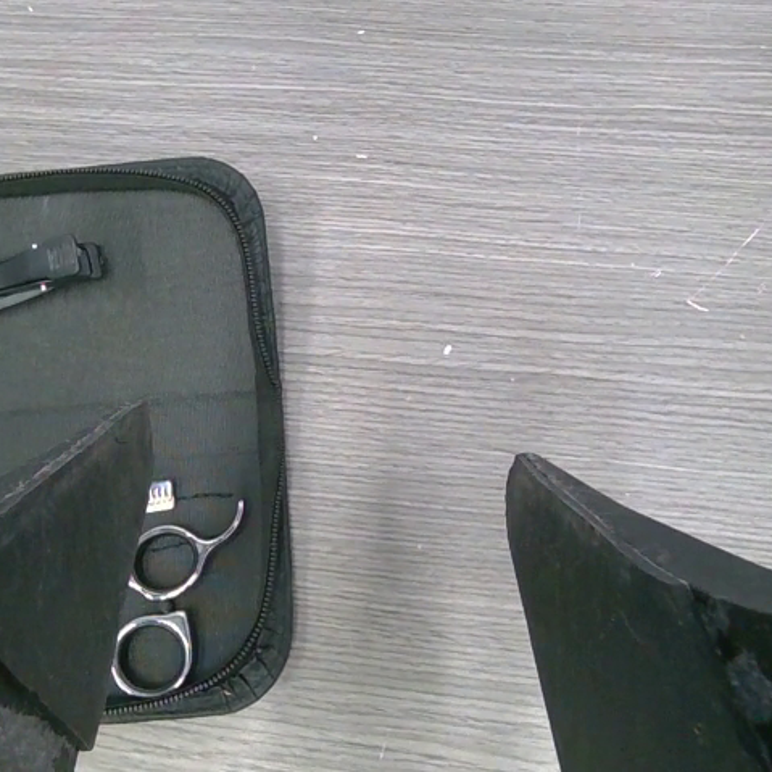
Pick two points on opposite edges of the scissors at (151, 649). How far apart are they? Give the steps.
Physical size ≈ 2.6 cm
Edges: (145, 615), (159, 696)
Size in pixels = √((159 − 145)² + (696 − 615)²) = 82 px
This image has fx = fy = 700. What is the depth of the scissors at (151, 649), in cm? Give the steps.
Distance from the camera = focal length × physical size ÷ size in pixels = 700 × 2.6 ÷ 82 = 22.2 cm
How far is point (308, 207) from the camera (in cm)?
28.4
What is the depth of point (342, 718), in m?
0.227
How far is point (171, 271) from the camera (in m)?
0.258
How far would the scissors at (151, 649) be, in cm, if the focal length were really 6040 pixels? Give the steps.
Distance from the camera = focal length × physical size ÷ size in pixels = 6040 × 2.6 ÷ 82 = 191.5 cm
